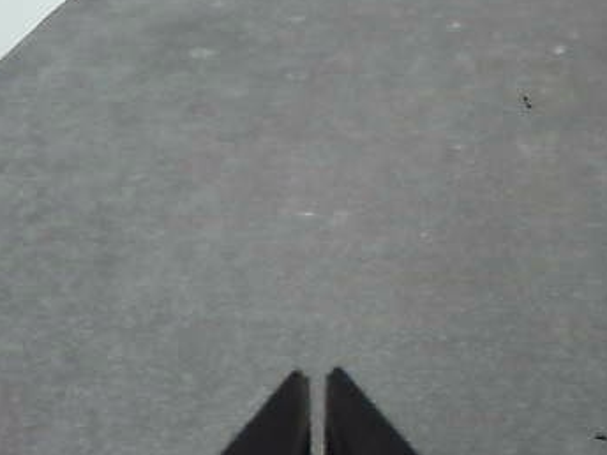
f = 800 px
[request] What distance is point (433, 242) from the camera at? Reply in plain English.
[reply] It's 34.7 centimetres away.
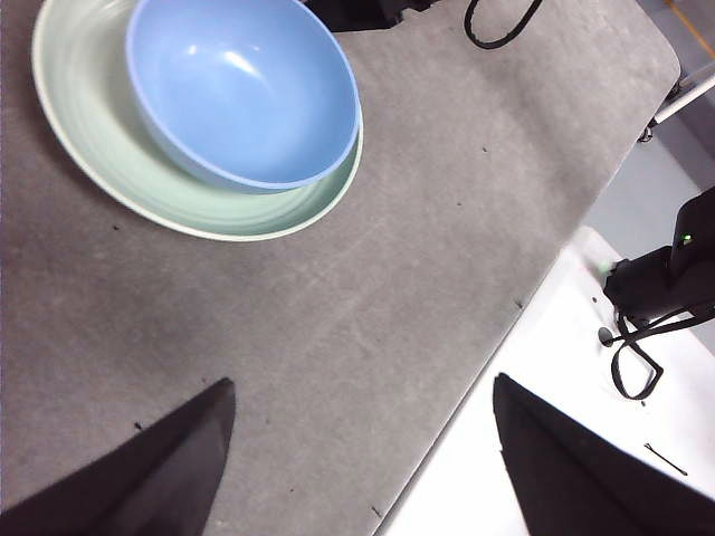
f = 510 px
[request] What distance is point (45, 77) from the camera at? Reply in plain English.
[reply] It's 28.9 centimetres away.
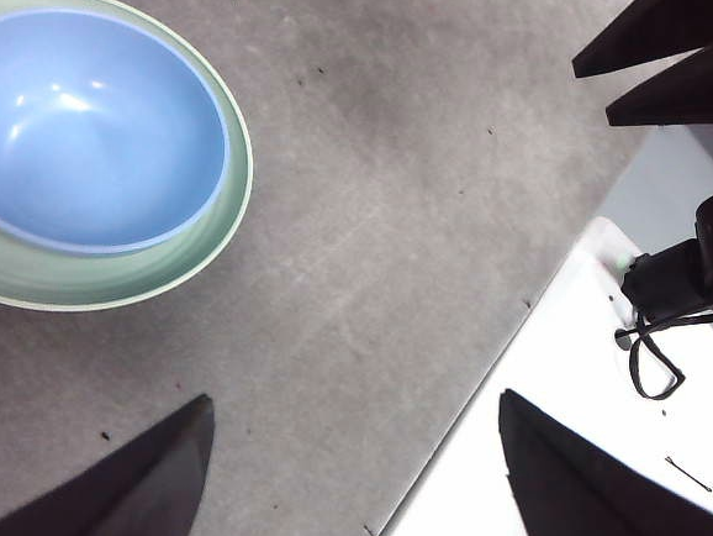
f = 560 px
[request] What distance is point (369, 31) from the camera at? Reply in plain English.
[reply] It's 47.9 centimetres away.
